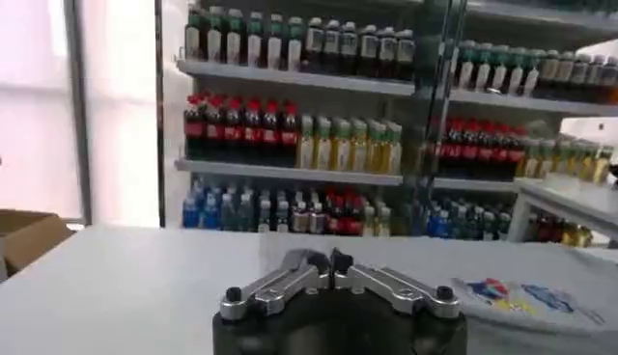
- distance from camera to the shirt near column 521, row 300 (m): 0.40
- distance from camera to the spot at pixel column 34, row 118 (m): 1.69
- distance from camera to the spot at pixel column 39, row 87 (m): 1.66
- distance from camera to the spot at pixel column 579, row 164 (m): 1.40
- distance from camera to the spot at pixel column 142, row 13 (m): 1.61
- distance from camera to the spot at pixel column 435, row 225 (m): 1.37
